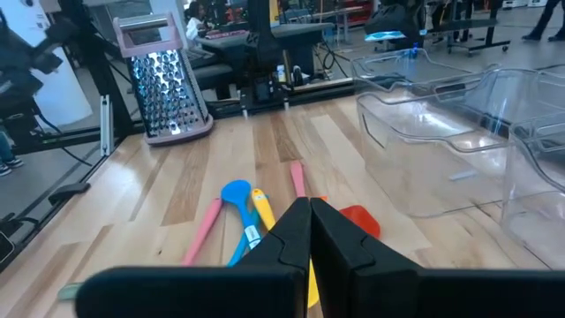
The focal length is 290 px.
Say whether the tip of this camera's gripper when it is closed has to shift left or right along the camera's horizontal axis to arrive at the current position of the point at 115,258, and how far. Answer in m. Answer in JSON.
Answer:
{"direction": "left", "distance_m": 0.214}

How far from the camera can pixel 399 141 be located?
0.298 meters

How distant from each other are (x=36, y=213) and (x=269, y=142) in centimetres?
40.5

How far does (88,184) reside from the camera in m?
0.512

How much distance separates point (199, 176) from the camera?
1.613ft

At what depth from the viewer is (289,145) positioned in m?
0.548

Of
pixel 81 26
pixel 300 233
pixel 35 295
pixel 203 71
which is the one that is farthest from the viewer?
pixel 203 71

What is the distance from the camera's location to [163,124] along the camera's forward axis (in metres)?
0.633

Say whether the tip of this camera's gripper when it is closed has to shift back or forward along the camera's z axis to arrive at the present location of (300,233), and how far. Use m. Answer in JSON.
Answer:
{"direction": "back", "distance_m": 0.036}

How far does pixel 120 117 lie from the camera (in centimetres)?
72.2

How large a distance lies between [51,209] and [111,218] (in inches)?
5.14

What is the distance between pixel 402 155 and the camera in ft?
0.996

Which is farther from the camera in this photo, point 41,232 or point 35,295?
point 41,232

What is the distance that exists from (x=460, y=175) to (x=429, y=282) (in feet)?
1.120

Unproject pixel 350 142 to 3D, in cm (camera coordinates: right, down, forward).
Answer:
(12.1, -3.5, 52.2)

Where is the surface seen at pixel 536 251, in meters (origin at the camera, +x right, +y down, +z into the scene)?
(0.238, 0.084, 0.268)

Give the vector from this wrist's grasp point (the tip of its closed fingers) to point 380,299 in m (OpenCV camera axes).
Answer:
(0.005, 0.004, -0.062)

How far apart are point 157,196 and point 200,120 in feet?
0.802

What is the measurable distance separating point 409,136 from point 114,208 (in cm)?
42.7

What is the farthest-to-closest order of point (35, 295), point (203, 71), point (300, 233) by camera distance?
point (203, 71) > point (35, 295) > point (300, 233)

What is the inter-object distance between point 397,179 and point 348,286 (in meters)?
0.294

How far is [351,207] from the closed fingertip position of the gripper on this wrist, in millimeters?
255

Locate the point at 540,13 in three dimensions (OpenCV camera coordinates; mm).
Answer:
(3625, -2101, 4040)

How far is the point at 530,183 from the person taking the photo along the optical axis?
27.0cm

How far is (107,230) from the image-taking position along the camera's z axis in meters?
0.392

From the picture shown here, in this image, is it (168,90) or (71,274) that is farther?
(168,90)

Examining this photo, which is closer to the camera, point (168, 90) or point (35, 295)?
point (35, 295)
